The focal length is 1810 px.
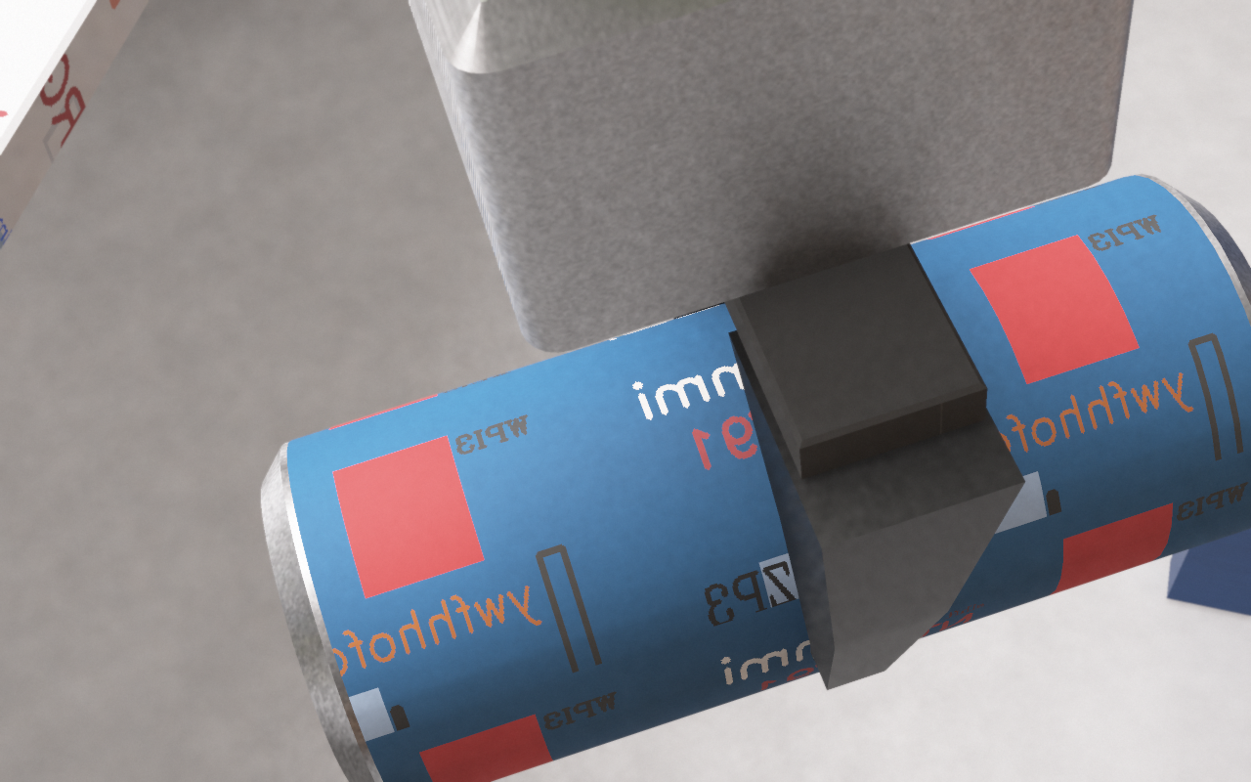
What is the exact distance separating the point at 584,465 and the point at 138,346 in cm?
143.3

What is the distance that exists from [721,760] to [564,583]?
45.75 inches

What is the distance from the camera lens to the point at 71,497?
1.506 m

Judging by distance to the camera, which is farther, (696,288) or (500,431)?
(500,431)

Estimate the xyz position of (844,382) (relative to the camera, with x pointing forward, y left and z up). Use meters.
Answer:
(0.165, -0.020, 0.001)

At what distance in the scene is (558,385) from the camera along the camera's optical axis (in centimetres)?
23.9

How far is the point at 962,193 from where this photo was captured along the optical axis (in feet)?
0.543

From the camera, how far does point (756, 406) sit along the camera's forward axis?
0.578 ft

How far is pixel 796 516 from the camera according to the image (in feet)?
0.590

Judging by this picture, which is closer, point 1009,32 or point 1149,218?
point 1009,32

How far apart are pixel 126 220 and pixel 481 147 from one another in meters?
1.609

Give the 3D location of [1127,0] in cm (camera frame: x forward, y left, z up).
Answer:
(15.3, -4.2, 3.3)

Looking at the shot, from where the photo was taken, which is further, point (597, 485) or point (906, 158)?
point (597, 485)

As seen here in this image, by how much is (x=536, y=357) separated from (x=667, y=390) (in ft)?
4.430

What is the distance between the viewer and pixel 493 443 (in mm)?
233

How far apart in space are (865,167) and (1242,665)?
1338mm

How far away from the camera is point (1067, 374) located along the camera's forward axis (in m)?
0.231

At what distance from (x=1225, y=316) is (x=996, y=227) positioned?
0.033 m

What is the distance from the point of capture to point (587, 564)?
22.6 cm

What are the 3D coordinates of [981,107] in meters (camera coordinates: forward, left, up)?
(0.157, -0.031, 0.025)

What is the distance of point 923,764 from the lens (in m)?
1.352
